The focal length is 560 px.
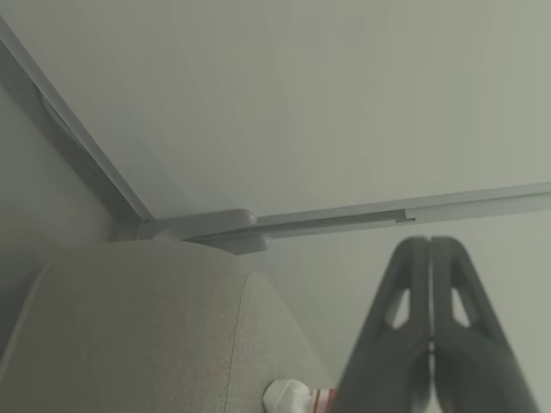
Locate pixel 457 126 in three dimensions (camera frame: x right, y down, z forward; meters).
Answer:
(0.259, -0.117, 0.781)

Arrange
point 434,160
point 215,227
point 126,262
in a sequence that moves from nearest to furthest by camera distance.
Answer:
1. point 126,262
2. point 434,160
3. point 215,227

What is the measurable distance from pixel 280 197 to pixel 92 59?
33.2 cm

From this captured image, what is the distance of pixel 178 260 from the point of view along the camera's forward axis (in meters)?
0.659

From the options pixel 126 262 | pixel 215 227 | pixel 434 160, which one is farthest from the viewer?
pixel 215 227

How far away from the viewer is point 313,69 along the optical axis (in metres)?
0.742

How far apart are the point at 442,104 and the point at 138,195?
0.510 meters

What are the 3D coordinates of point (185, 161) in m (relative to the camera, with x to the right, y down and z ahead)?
(-0.128, -0.068, 0.911)

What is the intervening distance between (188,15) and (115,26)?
9.2 centimetres

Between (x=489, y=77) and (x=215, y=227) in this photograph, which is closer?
(x=489, y=77)

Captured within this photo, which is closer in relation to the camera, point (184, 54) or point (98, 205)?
point (184, 54)

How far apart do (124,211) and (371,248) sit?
1.382 feet

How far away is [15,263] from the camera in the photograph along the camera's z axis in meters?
0.836

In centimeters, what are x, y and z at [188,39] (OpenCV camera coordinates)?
(-10.0, -20.4, 73.6)

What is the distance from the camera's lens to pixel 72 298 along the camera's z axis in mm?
646

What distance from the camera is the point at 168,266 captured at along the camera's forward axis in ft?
2.143

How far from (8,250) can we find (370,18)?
54.9cm

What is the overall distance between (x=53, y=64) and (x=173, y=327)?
0.399m

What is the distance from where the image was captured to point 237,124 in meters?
0.836

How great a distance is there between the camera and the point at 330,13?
675 mm

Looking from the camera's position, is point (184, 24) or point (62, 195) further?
point (62, 195)

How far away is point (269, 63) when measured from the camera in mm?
745

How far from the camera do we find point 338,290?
3.784 feet
